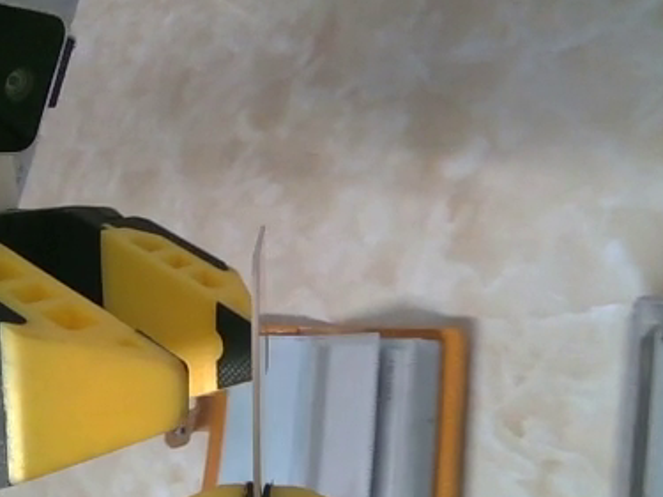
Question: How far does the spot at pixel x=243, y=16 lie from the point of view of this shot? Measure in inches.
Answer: Around 19 inches.

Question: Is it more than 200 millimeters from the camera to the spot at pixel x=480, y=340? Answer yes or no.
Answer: yes

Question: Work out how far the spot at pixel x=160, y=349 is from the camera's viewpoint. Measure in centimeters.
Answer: It's roughly 15 centimeters from the lens.

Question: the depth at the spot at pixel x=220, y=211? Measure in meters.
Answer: About 0.45 meters from the camera.

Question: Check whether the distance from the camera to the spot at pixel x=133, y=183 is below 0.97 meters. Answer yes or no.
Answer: yes

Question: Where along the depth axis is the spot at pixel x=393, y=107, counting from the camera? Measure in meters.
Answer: The camera is 0.37 meters from the spot at pixel x=393, y=107.

